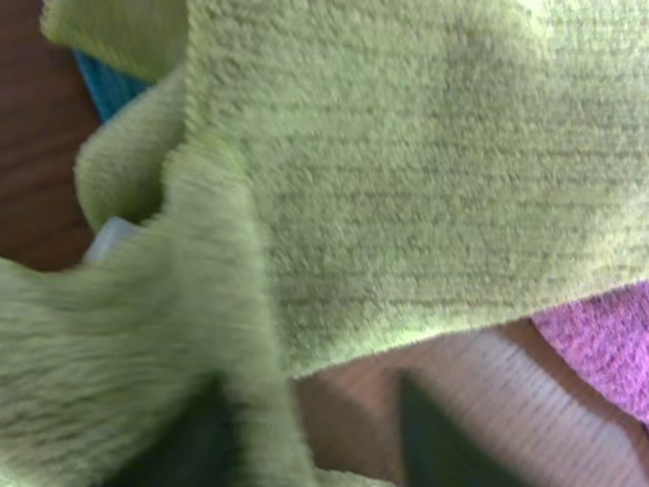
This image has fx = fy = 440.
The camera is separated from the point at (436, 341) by 6 in.
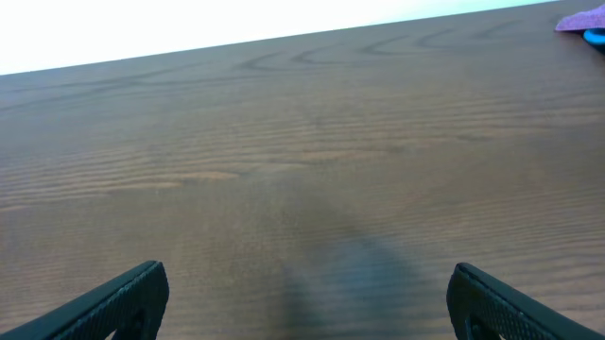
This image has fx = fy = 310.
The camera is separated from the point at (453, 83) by 16 in.
